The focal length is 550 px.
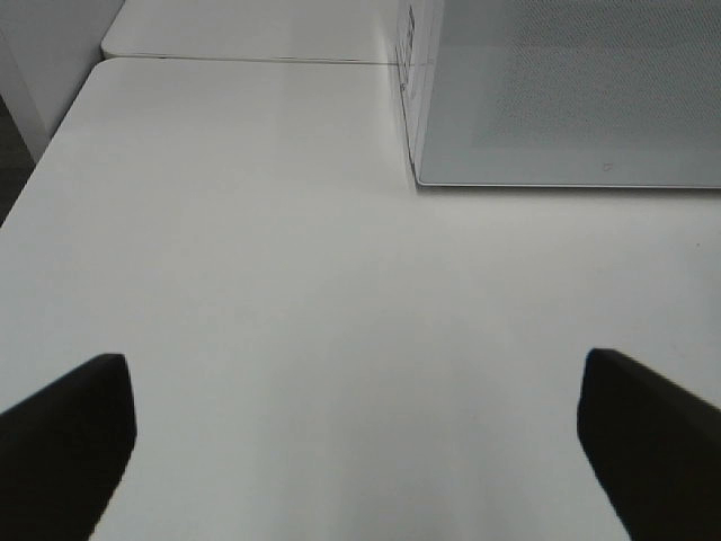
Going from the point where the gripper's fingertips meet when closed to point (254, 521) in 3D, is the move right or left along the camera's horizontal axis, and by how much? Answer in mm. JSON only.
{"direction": "left", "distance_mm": 53}

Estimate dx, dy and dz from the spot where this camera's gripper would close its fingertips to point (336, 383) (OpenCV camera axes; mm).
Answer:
(-14, 54, 224)

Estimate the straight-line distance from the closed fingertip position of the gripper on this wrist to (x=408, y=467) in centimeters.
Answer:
21.3

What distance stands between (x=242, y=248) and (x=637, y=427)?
35.0 centimetres

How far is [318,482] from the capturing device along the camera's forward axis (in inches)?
11.94

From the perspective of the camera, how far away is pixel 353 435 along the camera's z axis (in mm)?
322

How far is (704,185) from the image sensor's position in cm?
45.9

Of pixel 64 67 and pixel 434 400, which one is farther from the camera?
pixel 64 67

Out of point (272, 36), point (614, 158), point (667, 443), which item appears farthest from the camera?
point (272, 36)

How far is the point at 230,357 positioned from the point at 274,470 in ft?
0.261

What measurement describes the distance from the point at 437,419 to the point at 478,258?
0.443 feet

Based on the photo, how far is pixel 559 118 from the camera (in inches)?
16.15

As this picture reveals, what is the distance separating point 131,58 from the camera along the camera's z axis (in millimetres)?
607

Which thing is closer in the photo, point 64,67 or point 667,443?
point 667,443

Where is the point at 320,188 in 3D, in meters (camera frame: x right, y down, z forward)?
(-0.032, -0.048, 0.470)

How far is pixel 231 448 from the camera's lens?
1.036ft

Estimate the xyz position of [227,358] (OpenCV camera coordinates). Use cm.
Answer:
(-8.4, 7.2, 35.5)

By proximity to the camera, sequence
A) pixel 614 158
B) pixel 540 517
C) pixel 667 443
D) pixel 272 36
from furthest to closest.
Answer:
pixel 272 36, pixel 614 158, pixel 540 517, pixel 667 443

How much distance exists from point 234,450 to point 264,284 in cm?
12.0

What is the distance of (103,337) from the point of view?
0.364 meters

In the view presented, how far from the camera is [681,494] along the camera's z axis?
0.089m

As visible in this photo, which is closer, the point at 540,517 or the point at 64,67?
the point at 540,517

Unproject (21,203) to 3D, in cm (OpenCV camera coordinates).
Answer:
(-26.8, -3.4, 44.8)

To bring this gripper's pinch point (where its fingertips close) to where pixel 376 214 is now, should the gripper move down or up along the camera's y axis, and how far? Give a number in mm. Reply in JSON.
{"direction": "up", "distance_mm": 57}

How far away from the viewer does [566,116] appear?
1.340ft

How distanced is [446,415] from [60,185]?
36.0cm

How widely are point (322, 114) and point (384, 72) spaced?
9.4 cm
